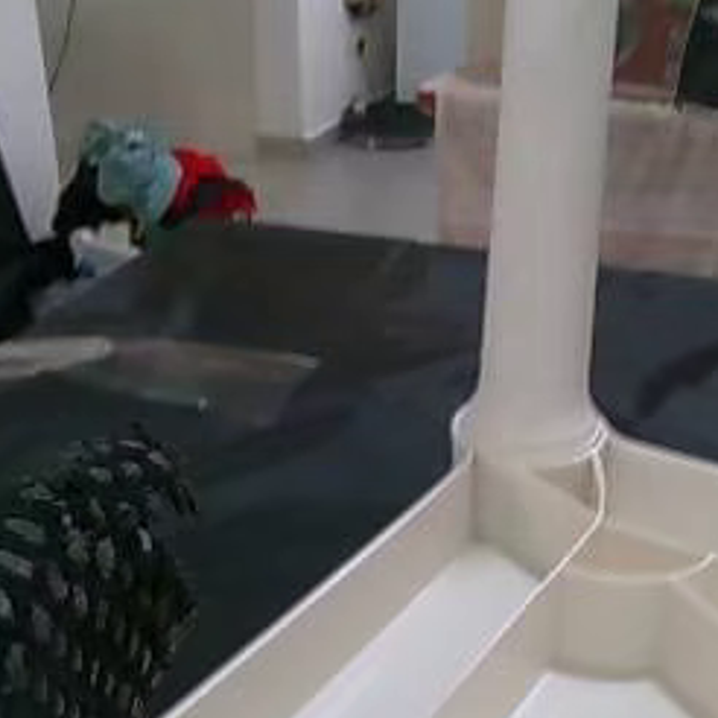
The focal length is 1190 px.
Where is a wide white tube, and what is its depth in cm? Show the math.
Position in the image: (532, 412)
Endpoints: (501, 109), (609, 115)
Apparent span = sqrt((609 - 501)**2 + (115 - 109)**2) = 108 px
True span ~ 3.1 cm
Distance = focal length * true span / apparent span = 1190 * 3.1 / 108 = 34.2 cm
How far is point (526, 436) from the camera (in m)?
0.380
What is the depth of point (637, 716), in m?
0.316
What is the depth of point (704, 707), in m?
0.315
